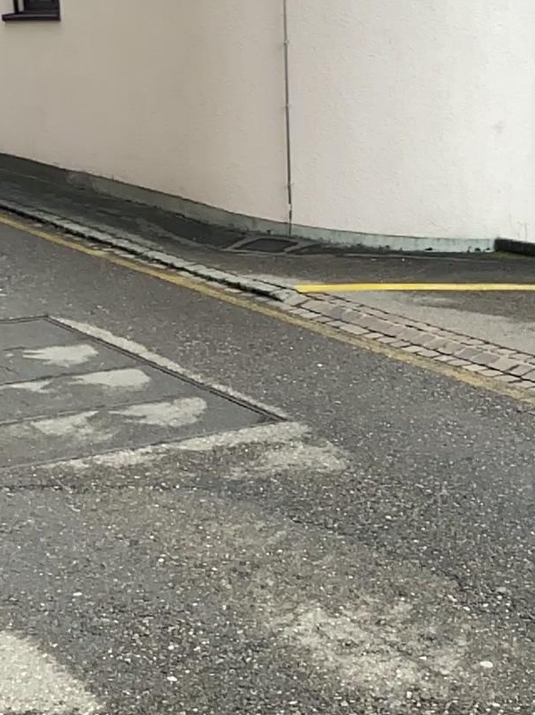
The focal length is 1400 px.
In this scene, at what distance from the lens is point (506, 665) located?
11.1 feet

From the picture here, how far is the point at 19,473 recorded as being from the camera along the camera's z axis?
188 inches

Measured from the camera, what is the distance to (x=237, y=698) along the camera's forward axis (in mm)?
3230

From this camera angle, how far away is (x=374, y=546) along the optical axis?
415 centimetres

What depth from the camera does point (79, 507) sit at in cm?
446
